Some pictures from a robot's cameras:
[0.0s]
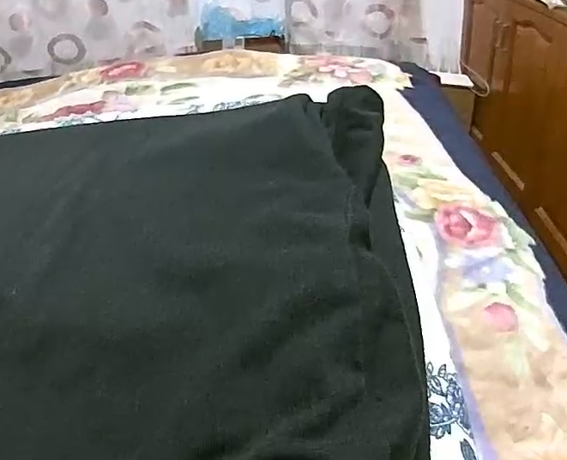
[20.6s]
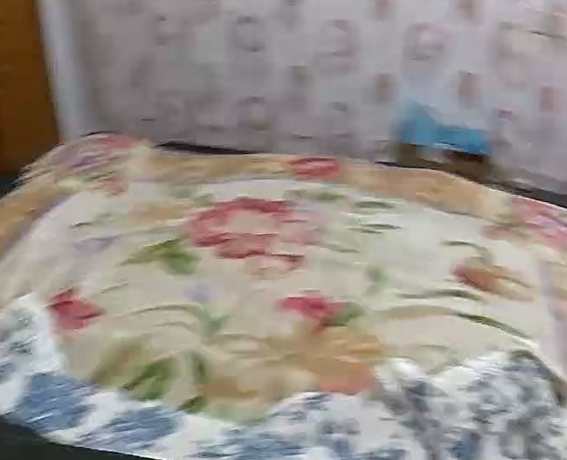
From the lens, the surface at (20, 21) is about 1.753 meters away.
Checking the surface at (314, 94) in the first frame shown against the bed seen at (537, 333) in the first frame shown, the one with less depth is the bed seen at (537, 333) in the first frame shown.
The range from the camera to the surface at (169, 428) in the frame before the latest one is 0.126 meters.
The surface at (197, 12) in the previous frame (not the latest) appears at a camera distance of 1.875 meters.
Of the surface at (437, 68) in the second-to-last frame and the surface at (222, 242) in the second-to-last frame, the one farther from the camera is the surface at (437, 68) in the second-to-last frame.
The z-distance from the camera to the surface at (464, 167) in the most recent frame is 1.576 meters.
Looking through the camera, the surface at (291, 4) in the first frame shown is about 1.868 meters away.
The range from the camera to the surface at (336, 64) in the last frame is 1.811 meters.
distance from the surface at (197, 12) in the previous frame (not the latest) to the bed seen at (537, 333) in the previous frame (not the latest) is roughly 1.717 meters
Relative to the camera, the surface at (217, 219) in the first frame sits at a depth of 0.203 meters.
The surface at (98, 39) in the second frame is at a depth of 1.996 meters.
